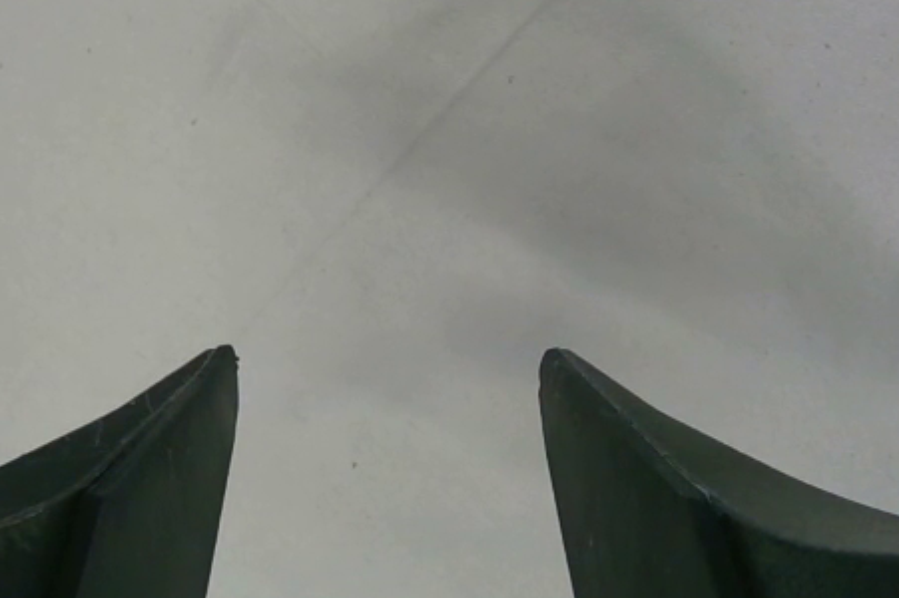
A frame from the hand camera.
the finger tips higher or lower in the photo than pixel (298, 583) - Higher.
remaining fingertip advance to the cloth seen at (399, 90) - 76 mm.
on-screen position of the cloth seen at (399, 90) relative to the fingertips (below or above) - Above.
